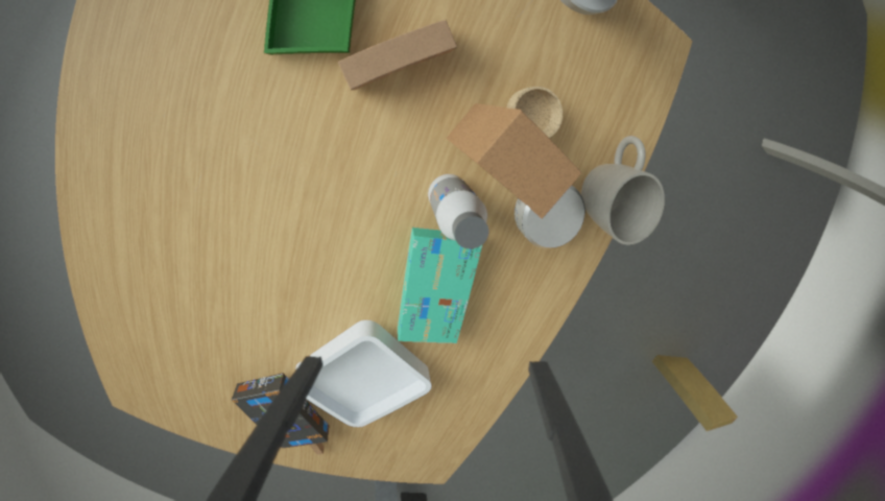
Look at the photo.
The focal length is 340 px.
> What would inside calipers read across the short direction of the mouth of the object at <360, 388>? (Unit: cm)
13 centimeters
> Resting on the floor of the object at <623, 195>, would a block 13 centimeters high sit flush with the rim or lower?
no
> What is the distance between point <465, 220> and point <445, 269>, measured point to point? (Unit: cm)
13 centimeters
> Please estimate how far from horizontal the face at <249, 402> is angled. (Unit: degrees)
1 degree
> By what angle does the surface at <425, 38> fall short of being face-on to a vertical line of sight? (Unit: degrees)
0 degrees
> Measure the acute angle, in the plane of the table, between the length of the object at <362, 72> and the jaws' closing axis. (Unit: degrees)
21 degrees
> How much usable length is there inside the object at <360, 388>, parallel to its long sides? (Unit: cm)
15 centimeters
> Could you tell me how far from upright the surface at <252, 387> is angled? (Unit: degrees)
0 degrees
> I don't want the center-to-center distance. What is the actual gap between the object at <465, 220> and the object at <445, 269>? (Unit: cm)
2 centimeters
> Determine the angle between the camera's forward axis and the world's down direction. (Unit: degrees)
28 degrees
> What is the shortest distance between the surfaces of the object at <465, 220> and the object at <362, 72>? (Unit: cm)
13 centimeters
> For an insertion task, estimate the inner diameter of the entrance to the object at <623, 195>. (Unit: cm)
8 centimeters
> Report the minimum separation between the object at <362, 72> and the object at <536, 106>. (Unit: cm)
8 centimeters
